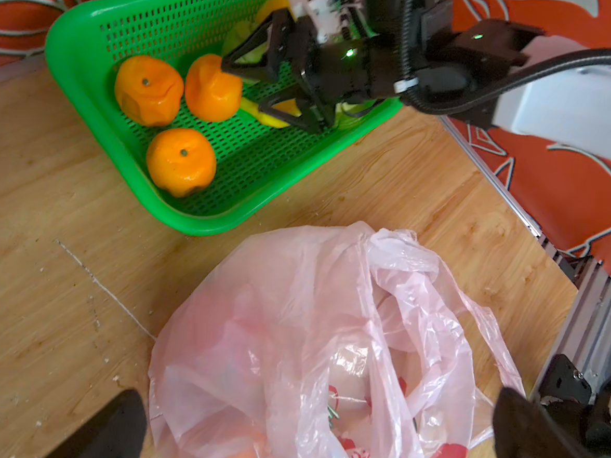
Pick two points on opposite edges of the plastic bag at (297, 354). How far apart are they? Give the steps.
Actual size ≈ 30.7 cm
Edges: (193, 293), (467, 453)
Size in the image = √((467 - 193)² + (453 - 293)²) = 317 px
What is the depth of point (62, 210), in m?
0.37
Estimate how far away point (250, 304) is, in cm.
26.8
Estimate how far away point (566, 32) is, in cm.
51.1
